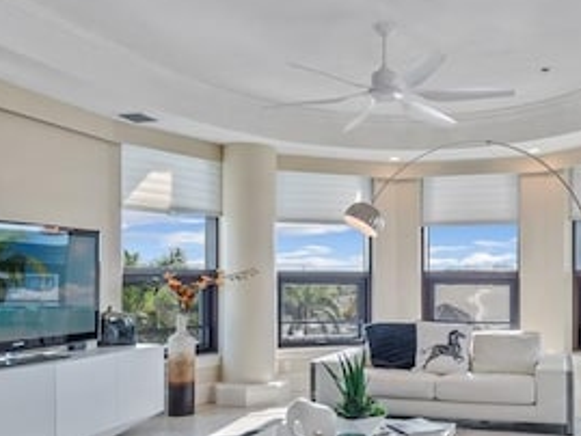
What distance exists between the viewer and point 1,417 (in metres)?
3.71

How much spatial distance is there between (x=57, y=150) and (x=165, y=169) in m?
1.06

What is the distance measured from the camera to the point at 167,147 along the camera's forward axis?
5.97 m

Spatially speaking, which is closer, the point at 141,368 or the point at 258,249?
the point at 141,368

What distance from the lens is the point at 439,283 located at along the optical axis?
6.46 meters

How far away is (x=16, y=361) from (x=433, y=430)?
105 inches

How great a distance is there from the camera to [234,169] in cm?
621

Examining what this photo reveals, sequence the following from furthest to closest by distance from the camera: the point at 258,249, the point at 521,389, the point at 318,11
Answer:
1. the point at 258,249
2. the point at 521,389
3. the point at 318,11

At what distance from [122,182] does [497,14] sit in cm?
351

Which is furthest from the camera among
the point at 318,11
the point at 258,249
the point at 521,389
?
the point at 258,249

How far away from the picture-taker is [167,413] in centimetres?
547

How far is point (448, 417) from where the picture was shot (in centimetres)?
467

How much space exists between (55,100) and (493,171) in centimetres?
402

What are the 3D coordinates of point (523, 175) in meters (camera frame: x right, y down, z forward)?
(2.47, -0.44, 6.04)

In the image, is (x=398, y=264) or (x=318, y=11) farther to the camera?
(x=398, y=264)

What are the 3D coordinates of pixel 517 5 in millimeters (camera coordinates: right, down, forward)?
(1334, -1222, 3447)

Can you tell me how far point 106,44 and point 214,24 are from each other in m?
0.94

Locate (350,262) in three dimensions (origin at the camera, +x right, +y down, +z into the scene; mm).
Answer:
(724, 519, 6723)

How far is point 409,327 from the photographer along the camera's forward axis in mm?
5401

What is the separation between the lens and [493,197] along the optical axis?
623 centimetres

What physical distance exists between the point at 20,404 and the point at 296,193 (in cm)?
355

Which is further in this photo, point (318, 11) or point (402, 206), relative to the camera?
point (402, 206)

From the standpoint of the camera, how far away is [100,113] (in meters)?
5.37
